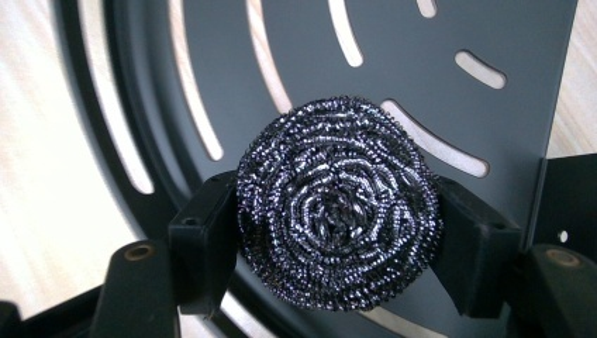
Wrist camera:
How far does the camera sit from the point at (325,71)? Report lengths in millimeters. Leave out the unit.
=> 147
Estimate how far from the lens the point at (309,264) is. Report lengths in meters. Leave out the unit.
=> 0.064
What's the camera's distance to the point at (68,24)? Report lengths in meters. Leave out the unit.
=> 0.161
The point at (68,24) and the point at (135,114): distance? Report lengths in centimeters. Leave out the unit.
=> 6.4
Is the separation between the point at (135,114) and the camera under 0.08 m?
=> no
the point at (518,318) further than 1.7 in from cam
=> yes
